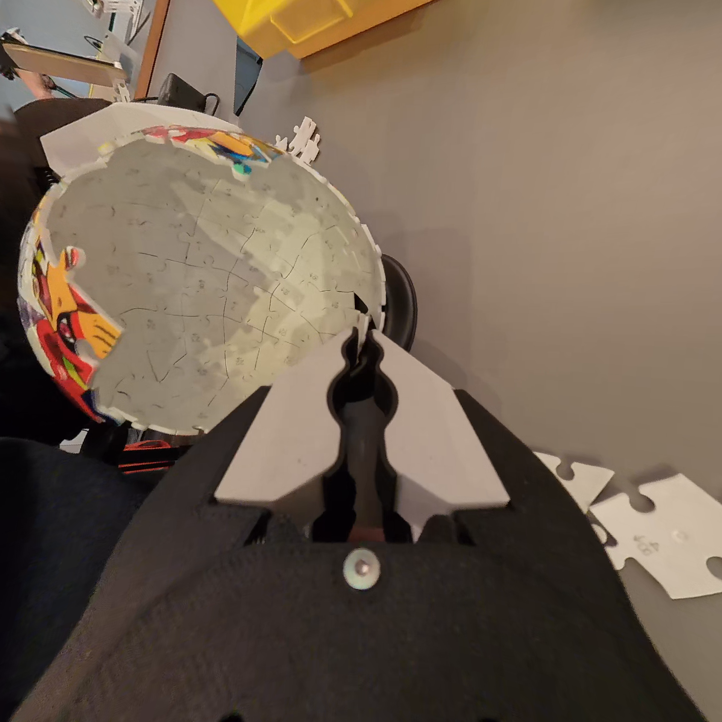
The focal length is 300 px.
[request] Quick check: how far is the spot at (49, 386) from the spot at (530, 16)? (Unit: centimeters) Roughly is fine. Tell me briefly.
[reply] Somewhere around 42 cm.
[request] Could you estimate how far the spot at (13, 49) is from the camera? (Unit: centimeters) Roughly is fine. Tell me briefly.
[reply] Around 74 cm.
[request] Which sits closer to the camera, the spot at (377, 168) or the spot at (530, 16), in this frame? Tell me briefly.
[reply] It looks like the spot at (530, 16) is nearer.
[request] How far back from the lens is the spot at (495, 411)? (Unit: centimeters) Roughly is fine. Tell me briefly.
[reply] It's 12 cm away.
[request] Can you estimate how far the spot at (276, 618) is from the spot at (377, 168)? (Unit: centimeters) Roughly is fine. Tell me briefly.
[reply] My estimate is 22 cm.
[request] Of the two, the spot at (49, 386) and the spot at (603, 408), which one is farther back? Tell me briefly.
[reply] The more distant is the spot at (49, 386).
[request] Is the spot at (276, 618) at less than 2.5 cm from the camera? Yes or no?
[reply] No.
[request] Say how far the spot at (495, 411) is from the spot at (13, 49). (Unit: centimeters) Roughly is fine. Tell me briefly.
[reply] My estimate is 134 cm.
